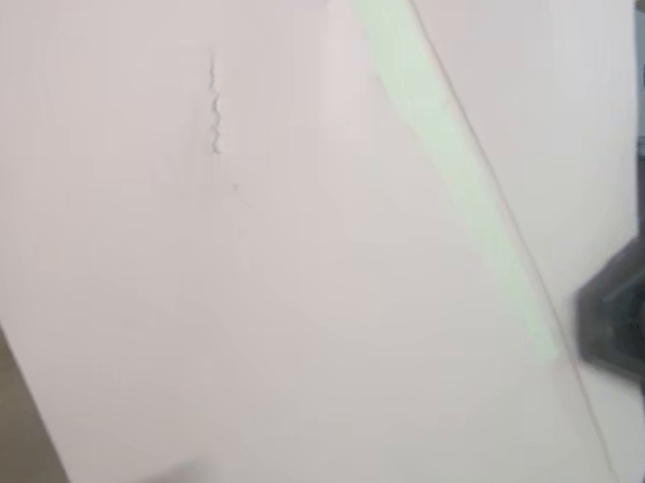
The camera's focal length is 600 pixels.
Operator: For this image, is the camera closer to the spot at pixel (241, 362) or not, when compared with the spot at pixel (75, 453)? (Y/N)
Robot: N.
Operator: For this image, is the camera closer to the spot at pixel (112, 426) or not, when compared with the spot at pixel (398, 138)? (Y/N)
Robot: Y.
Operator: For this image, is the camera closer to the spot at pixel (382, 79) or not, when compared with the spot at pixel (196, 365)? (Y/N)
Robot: N.
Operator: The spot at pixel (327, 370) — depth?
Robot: Around 12.4 centimeters.
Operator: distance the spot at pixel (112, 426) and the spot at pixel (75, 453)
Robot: Around 0.7 centimeters.
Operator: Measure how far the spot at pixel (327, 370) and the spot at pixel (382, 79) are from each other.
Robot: Around 5.9 centimeters.
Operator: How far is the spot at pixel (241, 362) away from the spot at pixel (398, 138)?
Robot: Around 5.8 centimeters.
